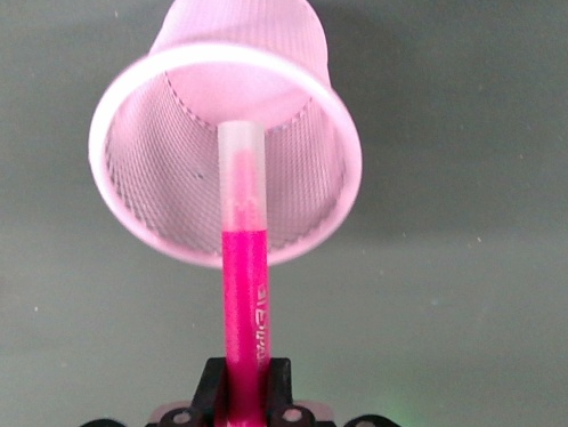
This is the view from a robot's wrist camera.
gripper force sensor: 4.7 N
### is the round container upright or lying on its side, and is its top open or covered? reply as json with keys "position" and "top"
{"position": "lying on its side", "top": "open"}

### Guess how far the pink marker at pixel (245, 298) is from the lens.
14.1 cm

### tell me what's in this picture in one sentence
a black gripper is holding a bright pink marker with a clear cap, pointed at the opening of a pink mesh cup lying on a grey-green surface.

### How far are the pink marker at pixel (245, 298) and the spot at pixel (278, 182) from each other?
7.9 cm

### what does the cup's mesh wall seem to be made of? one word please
metal

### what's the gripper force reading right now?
it's 4.7 N

